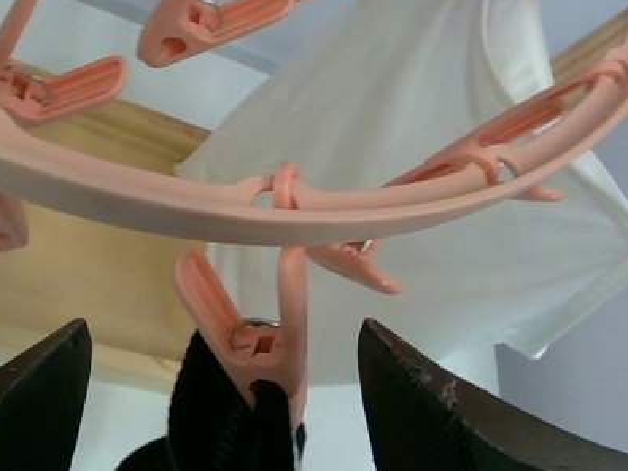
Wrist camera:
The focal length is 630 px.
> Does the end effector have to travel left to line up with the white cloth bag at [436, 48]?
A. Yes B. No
B. No
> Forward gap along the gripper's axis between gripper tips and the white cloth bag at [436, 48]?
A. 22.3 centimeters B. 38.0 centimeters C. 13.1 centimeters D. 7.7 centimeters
A. 22.3 centimeters
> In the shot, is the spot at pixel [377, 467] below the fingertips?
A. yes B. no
A. yes
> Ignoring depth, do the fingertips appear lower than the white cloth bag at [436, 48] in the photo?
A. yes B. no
A. yes
